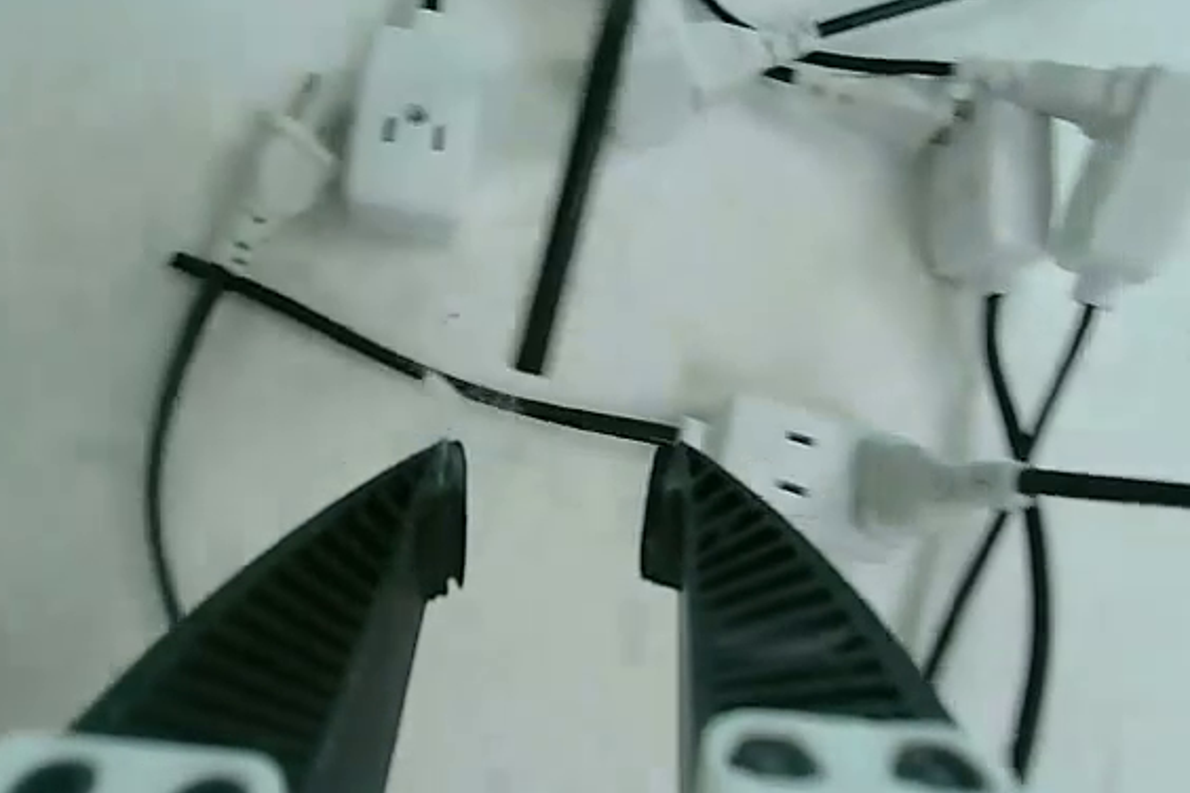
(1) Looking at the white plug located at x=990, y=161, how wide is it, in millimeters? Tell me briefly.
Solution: The white plug located at x=990, y=161 measures 33 millimeters across.
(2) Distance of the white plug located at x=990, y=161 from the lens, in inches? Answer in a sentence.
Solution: From where the picture was taken, the white plug located at x=990, y=161 is about 9.4 inches away.
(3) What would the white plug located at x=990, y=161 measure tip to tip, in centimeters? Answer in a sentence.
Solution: The length of the white plug located at x=990, y=161 is about 5.0 centimeters.
